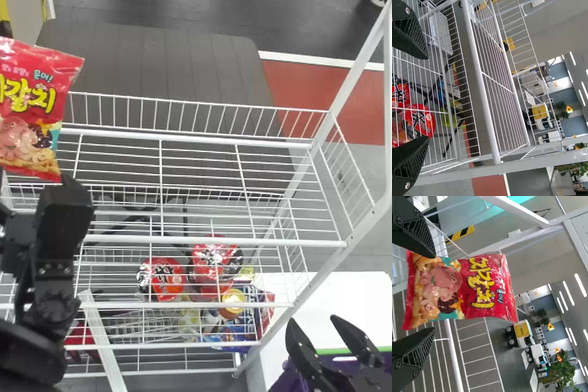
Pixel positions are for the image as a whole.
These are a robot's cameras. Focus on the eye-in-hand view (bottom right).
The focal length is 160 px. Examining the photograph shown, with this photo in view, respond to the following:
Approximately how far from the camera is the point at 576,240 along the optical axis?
1.120ft

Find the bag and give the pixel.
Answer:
(460, 288)

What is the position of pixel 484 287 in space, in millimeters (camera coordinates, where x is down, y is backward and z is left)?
(-13, -319, 11)

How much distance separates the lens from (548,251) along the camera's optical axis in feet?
4.507

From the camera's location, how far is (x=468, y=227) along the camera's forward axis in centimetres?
172.2

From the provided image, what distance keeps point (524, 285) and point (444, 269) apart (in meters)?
1.589

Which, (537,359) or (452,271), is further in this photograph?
(537,359)

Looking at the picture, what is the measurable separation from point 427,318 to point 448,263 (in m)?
0.119

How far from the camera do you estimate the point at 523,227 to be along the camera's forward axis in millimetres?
1501

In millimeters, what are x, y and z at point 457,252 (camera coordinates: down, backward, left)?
(-440, -1694, 344)

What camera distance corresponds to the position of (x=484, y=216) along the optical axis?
169.4 cm

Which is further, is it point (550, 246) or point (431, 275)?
point (550, 246)

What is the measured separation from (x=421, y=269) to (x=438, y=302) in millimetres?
73

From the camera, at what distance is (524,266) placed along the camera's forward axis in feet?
4.670

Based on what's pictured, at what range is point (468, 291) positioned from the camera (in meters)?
0.316

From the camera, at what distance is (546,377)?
7032 mm

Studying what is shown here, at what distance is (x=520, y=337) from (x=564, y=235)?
358.5 centimetres

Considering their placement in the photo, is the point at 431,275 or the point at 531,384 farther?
the point at 531,384
